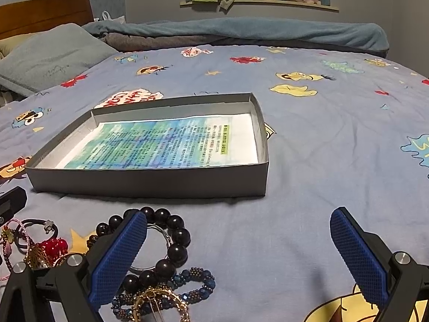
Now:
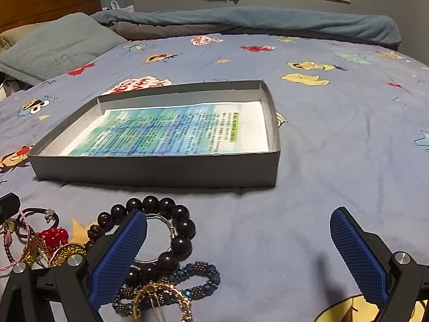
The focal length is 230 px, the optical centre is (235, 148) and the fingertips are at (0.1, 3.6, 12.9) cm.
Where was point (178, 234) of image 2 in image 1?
[174, 242]
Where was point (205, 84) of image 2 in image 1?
[196, 97]
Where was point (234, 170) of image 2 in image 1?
[226, 181]
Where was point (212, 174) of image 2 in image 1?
[204, 185]
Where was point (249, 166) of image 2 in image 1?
[240, 177]
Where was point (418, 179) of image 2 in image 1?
[405, 185]
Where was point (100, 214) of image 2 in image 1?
[98, 225]
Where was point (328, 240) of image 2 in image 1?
[322, 244]
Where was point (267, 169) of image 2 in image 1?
[257, 179]
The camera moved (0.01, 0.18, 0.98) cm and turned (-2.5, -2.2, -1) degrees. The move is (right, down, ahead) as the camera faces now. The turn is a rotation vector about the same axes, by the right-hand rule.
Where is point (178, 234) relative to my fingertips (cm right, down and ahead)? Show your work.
In image 1: (174, 242)
Lens distortion: too large to triangulate
Depth ≈ 15.4 cm
Right of the camera ≈ -4.1 cm
Down from the camera ≈ 6.2 cm
Offset = (right, down, depth) − fingertips = (-4.1, 6.2, 15.4) − (0.1, 3.6, 12.9) = (-4.2, 2.6, 2.5) cm
If I closed now, would that point be between the fingertips? no
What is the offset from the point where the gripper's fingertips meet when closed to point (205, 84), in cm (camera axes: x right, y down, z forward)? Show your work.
In image 1: (196, 97)
Lens distortion: small
Without the rotation = (196, 97) rotated by (2.5, 2.2, 1) degrees = (206, 86)
Disparity in y = 86 − 84 = 2 px, too small to triangulate
Depth ≈ 33.7 cm
Right of the camera ≈ -4.6 cm
Down from the camera ≈ -9.7 cm
Offset = (right, down, depth) − fingertips = (-4.6, -9.7, 33.7) − (0.1, 3.6, 12.9) = (-4.7, -13.3, 20.8) cm
If I closed now, would that point be between the fingertips? no
